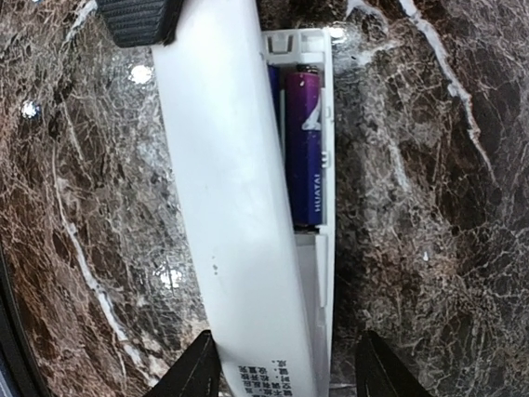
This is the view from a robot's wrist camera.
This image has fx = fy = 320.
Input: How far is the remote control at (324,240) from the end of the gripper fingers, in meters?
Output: The distance separating the remote control at (324,240) from the fingertips is 0.039 meters.
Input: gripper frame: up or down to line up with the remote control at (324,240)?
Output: In the end effector's frame, the vertical direction toward the remote control at (324,240) is up.
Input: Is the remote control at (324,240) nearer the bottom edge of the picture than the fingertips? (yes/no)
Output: No.
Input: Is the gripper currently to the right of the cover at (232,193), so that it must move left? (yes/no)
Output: yes
